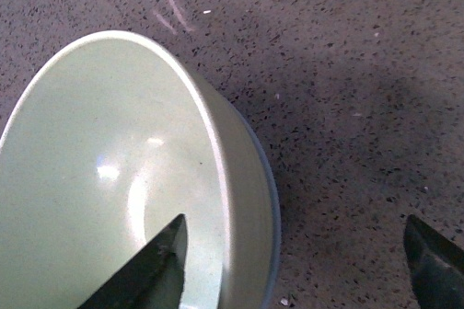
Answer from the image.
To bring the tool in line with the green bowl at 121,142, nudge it left.
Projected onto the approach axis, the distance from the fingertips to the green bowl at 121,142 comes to 3.2 inches.
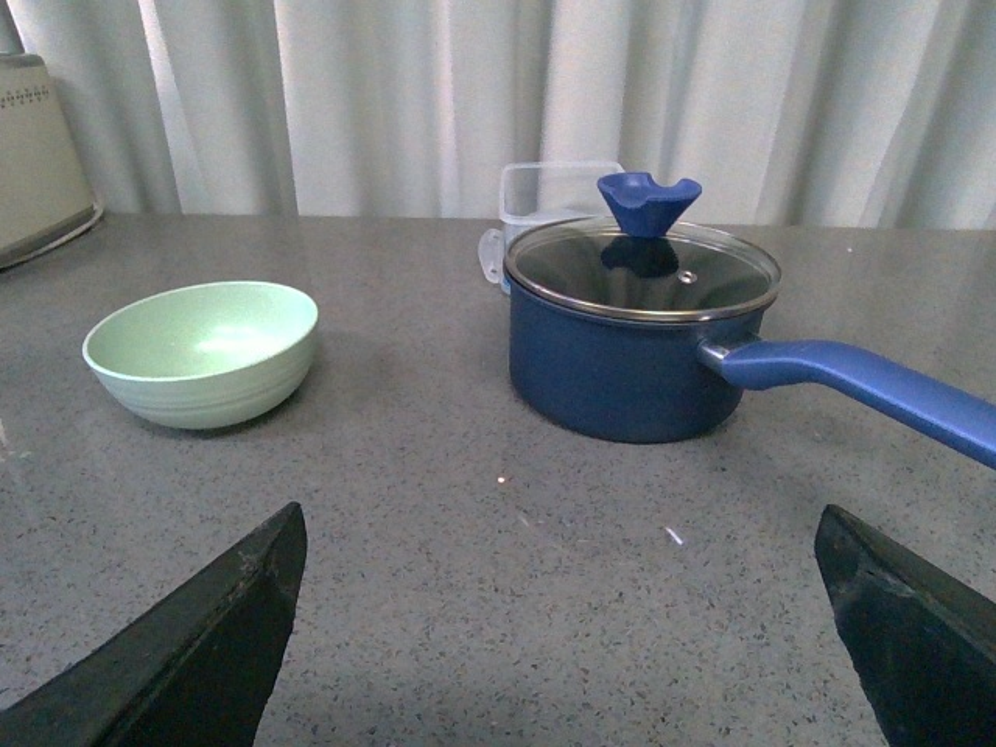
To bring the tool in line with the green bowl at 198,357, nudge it left.
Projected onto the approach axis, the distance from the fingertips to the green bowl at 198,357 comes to 12.0 inches.
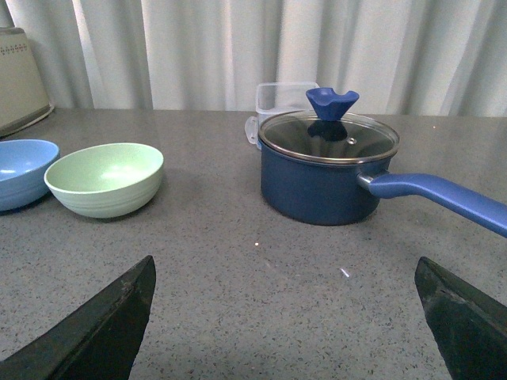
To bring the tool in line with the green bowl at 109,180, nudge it left.
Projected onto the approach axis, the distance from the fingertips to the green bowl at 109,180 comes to 12.3 inches.
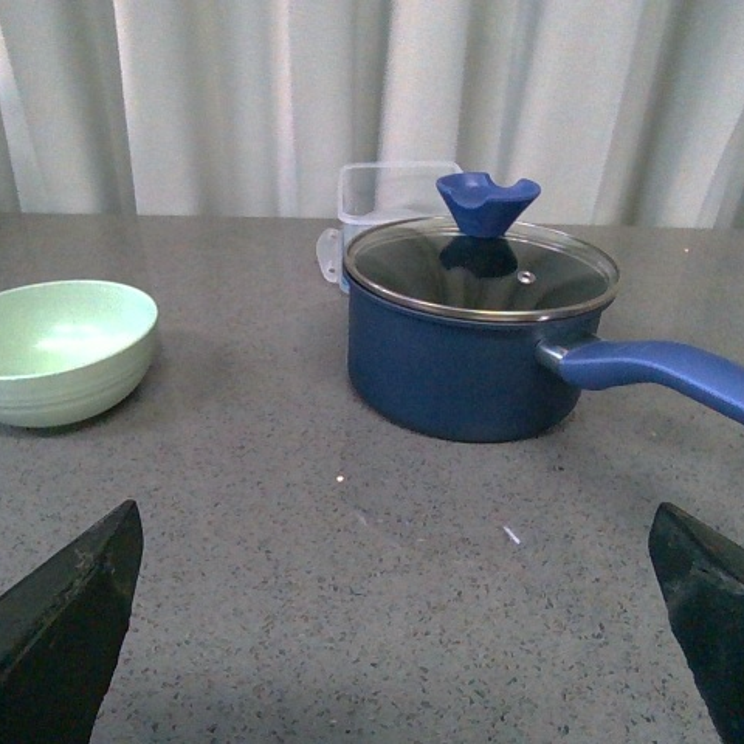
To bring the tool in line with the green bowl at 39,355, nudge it left.
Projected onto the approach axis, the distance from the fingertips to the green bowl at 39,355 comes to 12.1 inches.
